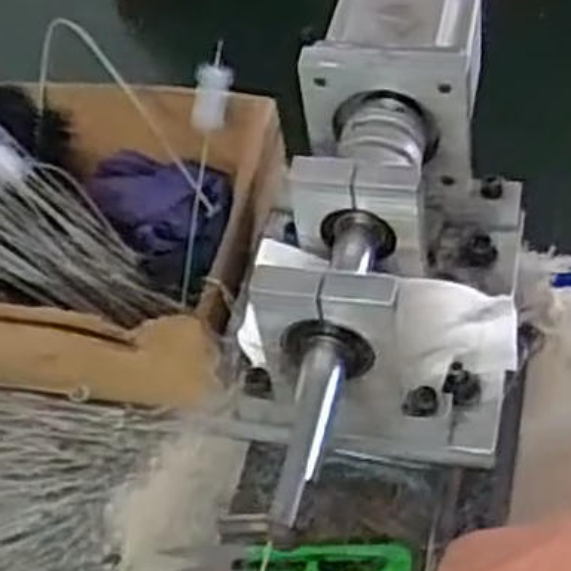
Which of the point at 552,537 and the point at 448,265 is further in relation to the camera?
the point at 448,265

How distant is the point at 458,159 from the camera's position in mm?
527

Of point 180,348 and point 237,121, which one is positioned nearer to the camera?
point 180,348

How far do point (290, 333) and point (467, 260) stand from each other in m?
0.15

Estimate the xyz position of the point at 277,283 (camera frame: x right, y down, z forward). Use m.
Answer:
(-0.003, -0.001, 0.416)

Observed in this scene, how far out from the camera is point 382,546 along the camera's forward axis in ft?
1.55

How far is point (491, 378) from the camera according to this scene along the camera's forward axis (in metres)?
0.48

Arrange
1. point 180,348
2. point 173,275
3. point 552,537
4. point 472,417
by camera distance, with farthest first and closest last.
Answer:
point 173,275
point 180,348
point 472,417
point 552,537

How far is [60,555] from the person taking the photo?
0.54 metres

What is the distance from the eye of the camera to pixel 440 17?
0.52m

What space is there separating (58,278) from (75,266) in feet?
0.04

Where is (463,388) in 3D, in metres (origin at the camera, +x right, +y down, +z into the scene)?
(0.086, 0.050, 0.479)

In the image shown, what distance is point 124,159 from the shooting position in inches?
27.14

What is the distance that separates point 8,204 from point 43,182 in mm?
25

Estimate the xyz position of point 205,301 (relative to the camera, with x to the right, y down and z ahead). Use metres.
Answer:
(-0.040, 0.008, 0.522)

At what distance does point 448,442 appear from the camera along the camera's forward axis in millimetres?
472

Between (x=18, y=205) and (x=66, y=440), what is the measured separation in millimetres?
149

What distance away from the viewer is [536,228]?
246.5cm

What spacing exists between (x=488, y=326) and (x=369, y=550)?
0.404 feet

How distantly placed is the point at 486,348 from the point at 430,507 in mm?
83

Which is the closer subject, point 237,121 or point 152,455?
point 152,455

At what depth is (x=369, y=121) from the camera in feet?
1.66

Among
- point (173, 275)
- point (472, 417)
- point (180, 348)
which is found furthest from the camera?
point (173, 275)
